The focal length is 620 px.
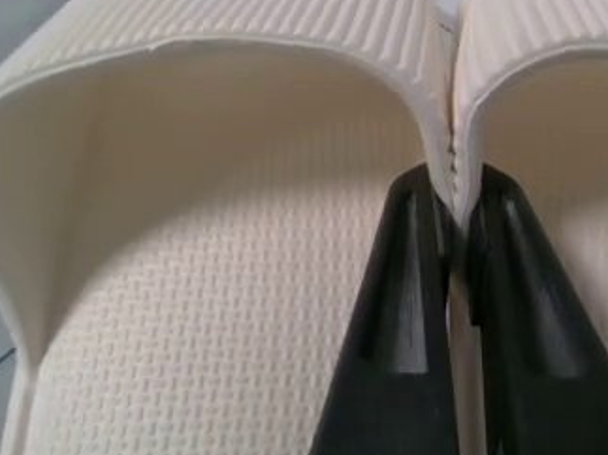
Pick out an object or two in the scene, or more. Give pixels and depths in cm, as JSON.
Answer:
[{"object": "slippers", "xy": [245, 162], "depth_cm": 22.8}]

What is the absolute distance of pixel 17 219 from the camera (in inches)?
7.63

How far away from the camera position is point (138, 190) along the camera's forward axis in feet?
0.73

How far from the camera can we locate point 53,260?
0.683ft

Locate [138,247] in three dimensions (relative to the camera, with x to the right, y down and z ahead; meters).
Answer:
(-0.053, 0.006, 0.217)

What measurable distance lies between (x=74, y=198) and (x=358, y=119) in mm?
99

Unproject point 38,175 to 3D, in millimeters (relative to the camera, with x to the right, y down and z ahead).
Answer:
(-80, -16, 205)

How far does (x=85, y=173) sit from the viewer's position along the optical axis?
0.22m

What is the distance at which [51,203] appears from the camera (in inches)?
8.33

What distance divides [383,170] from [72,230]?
0.11m

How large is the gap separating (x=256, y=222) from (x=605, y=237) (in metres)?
0.12

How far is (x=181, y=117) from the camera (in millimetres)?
222

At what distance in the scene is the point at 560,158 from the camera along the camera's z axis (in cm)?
19.6

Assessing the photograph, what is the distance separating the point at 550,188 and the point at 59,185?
16.0cm

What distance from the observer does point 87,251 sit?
21.7 centimetres
